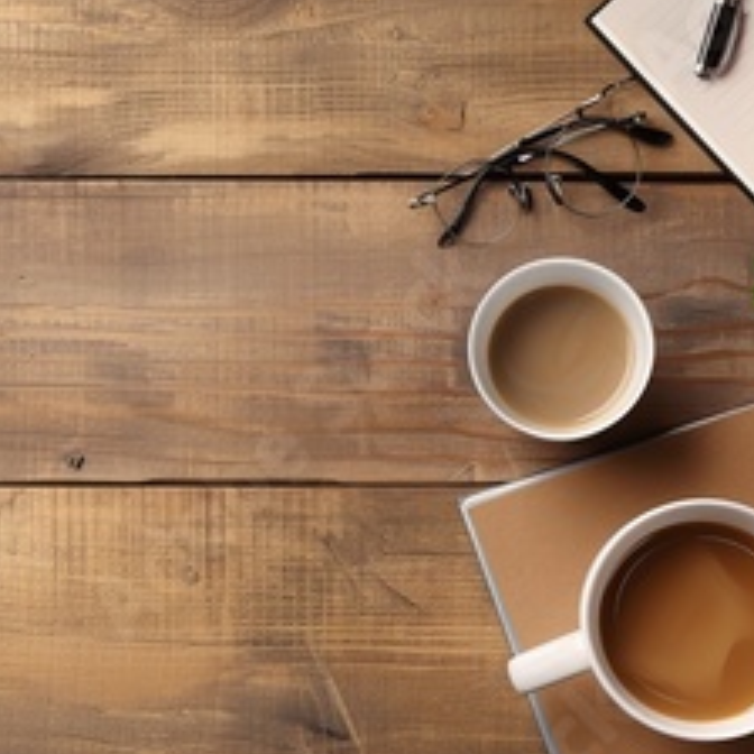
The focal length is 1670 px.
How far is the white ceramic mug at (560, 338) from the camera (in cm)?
96.8
